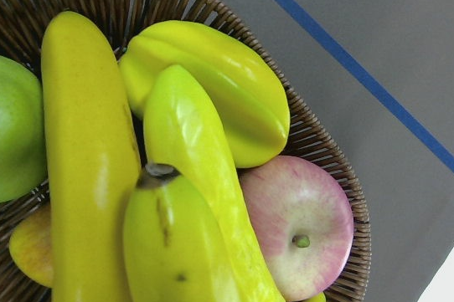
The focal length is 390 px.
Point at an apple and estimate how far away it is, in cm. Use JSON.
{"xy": [298, 206], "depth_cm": 19.8}
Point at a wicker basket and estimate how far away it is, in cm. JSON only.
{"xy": [0, 15], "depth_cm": 20.7}
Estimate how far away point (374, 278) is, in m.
0.31
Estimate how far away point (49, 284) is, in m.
0.21
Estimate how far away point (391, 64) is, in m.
0.30
